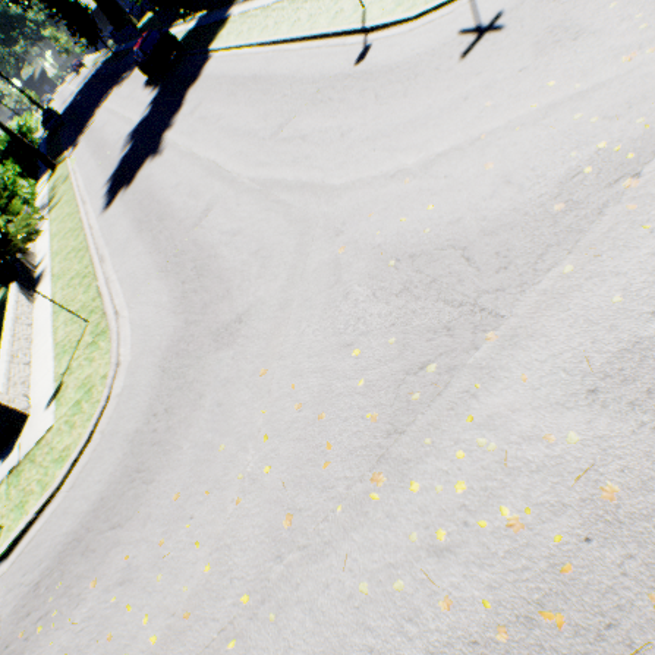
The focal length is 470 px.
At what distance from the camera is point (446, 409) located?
4.48m

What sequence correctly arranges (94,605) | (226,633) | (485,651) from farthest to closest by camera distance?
(94,605) > (226,633) > (485,651)

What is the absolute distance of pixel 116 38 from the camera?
58.6 metres

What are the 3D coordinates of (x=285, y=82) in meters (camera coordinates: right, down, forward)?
(-1.14, -6.48, 12.59)

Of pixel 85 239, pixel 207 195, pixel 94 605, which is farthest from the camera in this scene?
pixel 85 239

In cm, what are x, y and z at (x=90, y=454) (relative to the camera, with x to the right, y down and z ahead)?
(-419, 225, 811)

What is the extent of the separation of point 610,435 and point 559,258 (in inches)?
73.0

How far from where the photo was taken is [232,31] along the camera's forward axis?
2004 cm

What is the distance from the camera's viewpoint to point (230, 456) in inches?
232

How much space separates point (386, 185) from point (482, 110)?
5.32ft

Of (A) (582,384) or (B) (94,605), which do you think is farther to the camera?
(B) (94,605)

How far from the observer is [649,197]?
4.44m

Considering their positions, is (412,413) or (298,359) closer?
(412,413)

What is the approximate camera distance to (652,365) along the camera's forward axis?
12.0 ft

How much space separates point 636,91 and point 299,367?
16.0 ft

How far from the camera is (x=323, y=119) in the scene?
32.2 feet

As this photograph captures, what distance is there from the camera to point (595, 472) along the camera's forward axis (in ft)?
11.4

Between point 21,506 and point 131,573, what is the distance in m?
4.12

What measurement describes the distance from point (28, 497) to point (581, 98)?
1069 cm

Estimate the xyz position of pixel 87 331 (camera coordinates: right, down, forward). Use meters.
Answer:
(-5.86, 0.11, 11.27)

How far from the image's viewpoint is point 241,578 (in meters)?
4.81

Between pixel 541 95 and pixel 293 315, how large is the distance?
4272mm

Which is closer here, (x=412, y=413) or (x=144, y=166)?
(x=412, y=413)
